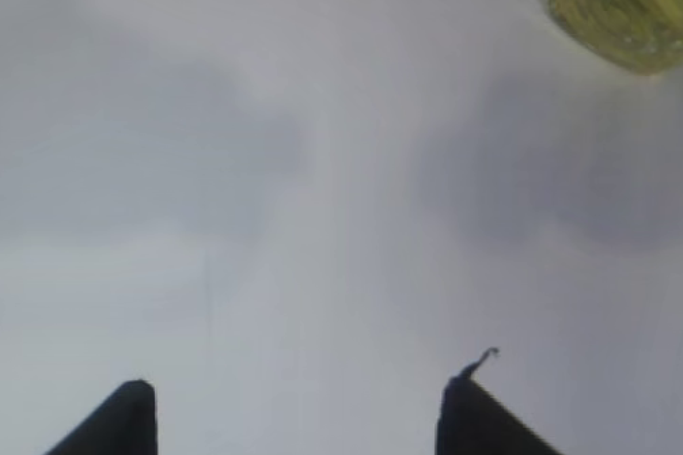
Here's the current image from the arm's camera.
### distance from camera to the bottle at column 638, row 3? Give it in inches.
9

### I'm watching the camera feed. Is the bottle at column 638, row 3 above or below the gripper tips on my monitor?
above

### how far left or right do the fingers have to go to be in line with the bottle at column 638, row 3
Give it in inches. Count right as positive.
4

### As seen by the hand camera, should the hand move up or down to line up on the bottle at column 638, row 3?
up

